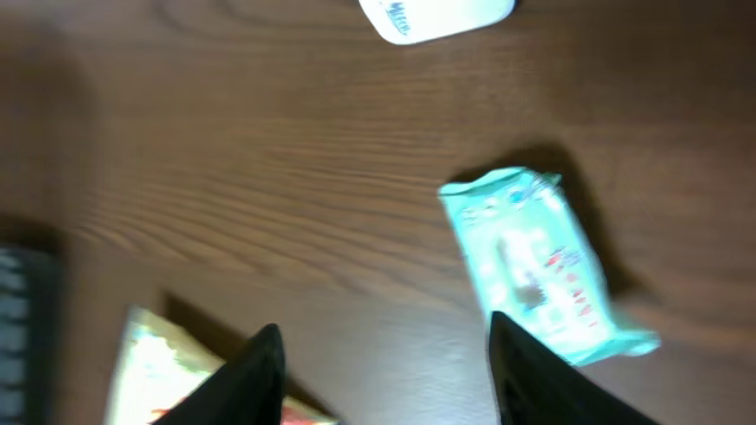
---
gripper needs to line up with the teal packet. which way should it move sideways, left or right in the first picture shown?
Right.
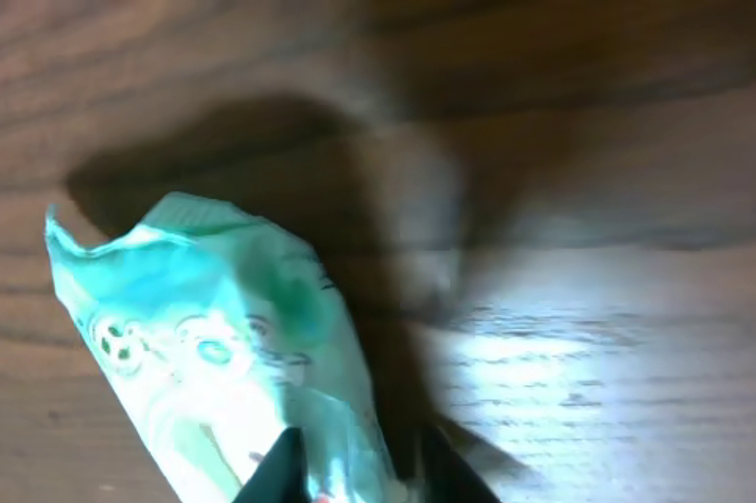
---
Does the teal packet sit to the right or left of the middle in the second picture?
Left.
